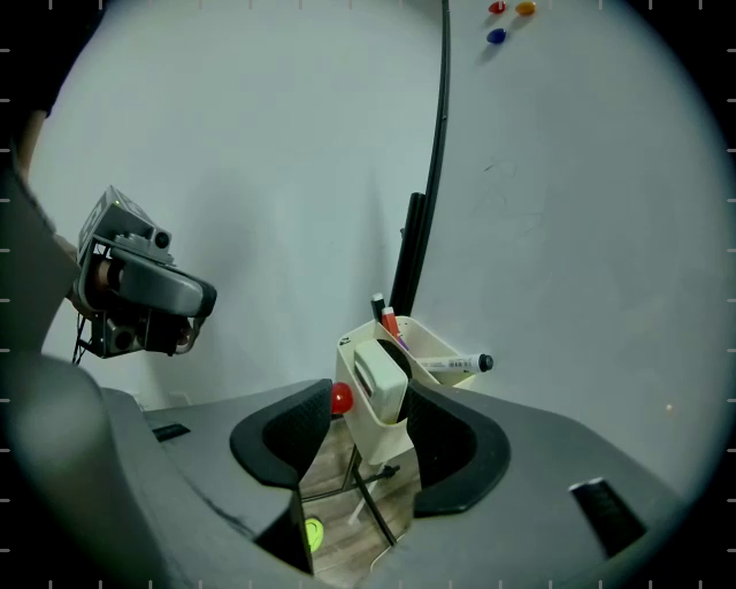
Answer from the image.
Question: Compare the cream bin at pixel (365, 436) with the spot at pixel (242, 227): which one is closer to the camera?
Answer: cream bin at pixel (365, 436)

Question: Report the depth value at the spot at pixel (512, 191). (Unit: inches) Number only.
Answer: 4.3

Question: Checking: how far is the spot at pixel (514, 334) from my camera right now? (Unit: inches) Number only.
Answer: 4.3

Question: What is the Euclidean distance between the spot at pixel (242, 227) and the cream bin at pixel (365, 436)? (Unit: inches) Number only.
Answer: 23.4

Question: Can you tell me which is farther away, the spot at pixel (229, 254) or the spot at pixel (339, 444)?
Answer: spot at pixel (339, 444)

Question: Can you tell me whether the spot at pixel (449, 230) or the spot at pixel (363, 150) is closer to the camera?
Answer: spot at pixel (449, 230)

